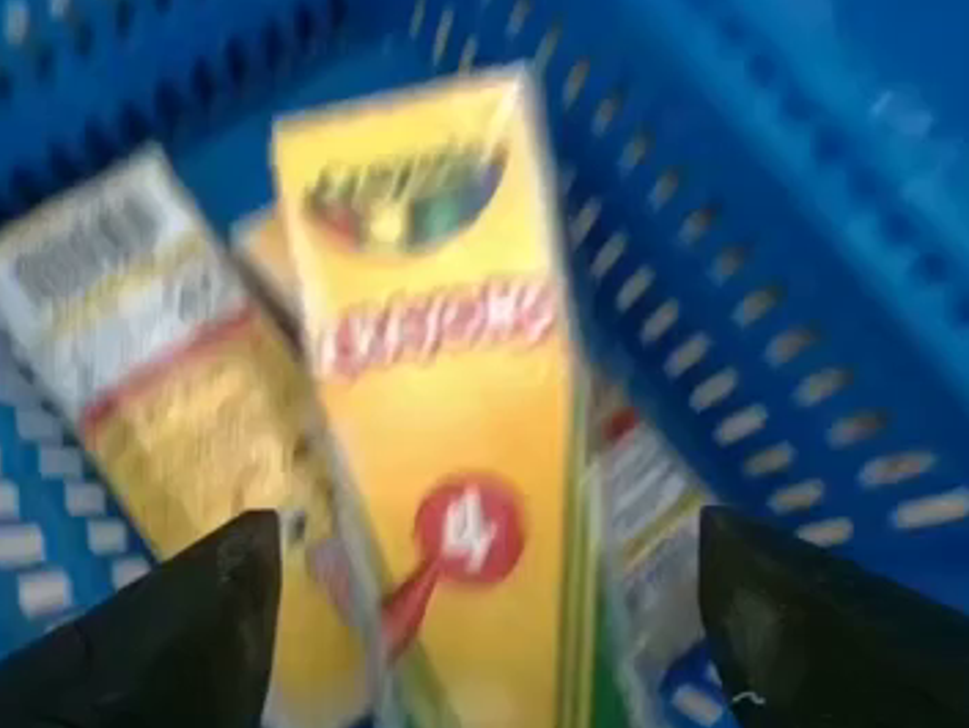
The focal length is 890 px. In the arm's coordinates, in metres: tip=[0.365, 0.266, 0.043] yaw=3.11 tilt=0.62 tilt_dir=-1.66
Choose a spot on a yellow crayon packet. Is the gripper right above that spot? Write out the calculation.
Yellow crayon packet: pixel (448, 429)
Spot straight below the gripper: (450, 561)
Error right in the image ≈ -0.003 m
Error up in the image ≈ 0.015 m
Image right, in the arm's axes = (cos(yaw), sin(yaw)) = (cos(3.11), sin(3.11)) = (-1.000, 0.032)
Image up, in the arm's axes = (-sin(yaw), cos(yaw)) = (-0.032, -1.000)
Move = error right * image right + error up * image up = -0.003 * (-1.000, 0.032) + 0.015 * (-0.032, -1.000) = (0.003, -0.015) m
New position = tip + move = (0.365, 0.266) + (0.003, -0.015) = (0.368, 0.251) m
Distance to move = sqrt(0.003^2 + (-0.015)^2) = 0.015 m
Lined up (within 0.02 m)? 0.015 < 0.02, so yes
